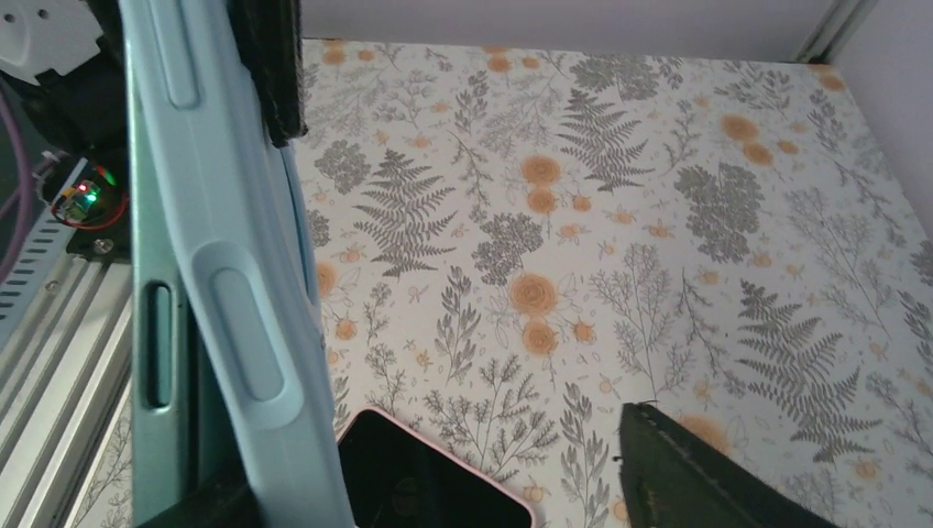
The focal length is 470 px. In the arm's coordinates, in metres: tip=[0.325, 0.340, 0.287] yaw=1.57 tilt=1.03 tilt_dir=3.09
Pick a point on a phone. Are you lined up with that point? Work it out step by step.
Phone: at (416, 488)
Where the gripper would land, going straight down: below the image
Offset right in the image ≈ -0.024 m
Offset up in the image ≈ 0.027 m
Image right, in the arm's axes = (cos(yaw), sin(yaw)) = (cos(1.57), sin(1.57)) = (0.001, 1.000)
Image up, in the arm's axes = (-sin(yaw), cos(yaw)) = (-1.000, 0.001)
Move = offset right × image right + offset up × image up = -0.024 × (0.001, 1.000) + 0.027 × (-1.000, 0.001) = (-0.027, -0.024) m
Goal = tip + move = (0.325, 0.340) + (-0.027, -0.024) = (0.298, 0.316) m
Distance to move = √((-0.027)² + (-0.024)²) = 0.036 m
Lined up (within 0.02 m)? 0.036 ≥ 0.02, so no
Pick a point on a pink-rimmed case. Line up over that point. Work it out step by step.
Pink-rimmed case: at (416, 435)
Where the gripper would land, going straight down: below the image
Offset right in the image ≈ -0.027 m
Offset up in the image ≈ 0.062 m
Image right, in the arm's axes = (cos(yaw), sin(yaw)) = (cos(1.57), sin(1.57)) = (0.001, 1.000)
Image up, in the arm's axes = (-sin(yaw), cos(yaw)) = (-1.000, 0.001)
Move = offset right × image right + offset up × image up = -0.027 × (0.001, 1.000) + 0.062 × (-1.000, 0.001) = (-0.062, -0.027) m
Goal = tip + move = (0.325, 0.340) + (-0.062, -0.027) = (0.263, 0.313) m
Distance to move = √((-0.062)² + (-0.027)²) = 0.068 m
Lined up already (within 0.02 m)? 0.068 ≥ 0.02, so no
